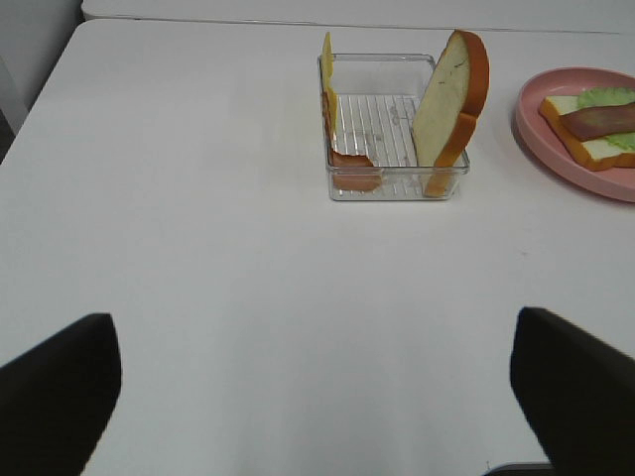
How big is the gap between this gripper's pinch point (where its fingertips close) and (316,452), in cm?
24.0

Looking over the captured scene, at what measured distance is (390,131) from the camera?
55.3 centimetres

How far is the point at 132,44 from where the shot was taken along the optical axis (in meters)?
0.64

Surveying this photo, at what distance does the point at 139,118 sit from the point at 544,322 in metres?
0.51

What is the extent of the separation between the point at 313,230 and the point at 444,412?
0.19 m

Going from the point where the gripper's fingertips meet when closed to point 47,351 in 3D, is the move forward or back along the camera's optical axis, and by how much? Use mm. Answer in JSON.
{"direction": "back", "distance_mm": 26}

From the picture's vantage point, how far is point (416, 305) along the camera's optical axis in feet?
1.33

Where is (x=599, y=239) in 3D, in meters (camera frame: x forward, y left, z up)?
(0.464, -0.266, -0.022)

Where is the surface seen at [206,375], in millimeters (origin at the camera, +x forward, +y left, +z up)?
(357, 79, -116)

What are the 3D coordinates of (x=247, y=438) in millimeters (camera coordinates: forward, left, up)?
(329, 45, -149)

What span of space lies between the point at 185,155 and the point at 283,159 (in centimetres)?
10.1

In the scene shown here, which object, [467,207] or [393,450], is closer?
[393,450]

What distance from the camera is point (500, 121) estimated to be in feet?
1.89

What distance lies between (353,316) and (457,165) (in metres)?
0.17

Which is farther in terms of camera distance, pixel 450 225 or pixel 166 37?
pixel 166 37

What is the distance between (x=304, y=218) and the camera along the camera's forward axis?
18.15 inches

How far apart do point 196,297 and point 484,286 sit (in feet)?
0.80

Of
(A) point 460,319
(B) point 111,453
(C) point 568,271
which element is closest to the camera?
(B) point 111,453

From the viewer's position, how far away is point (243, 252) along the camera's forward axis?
43.1cm

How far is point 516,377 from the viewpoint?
0.394 feet

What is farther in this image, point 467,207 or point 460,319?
point 467,207

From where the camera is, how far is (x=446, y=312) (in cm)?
40.2

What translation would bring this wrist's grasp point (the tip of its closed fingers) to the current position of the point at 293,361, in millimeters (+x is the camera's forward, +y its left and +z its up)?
(246, 17, -77)

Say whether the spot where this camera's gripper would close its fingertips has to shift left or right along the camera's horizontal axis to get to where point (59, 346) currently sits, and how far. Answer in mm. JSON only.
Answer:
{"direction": "left", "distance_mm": 51}

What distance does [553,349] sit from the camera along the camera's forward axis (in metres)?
0.10

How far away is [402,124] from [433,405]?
1.047ft

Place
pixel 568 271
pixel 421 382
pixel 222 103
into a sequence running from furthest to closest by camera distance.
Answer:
pixel 222 103, pixel 568 271, pixel 421 382
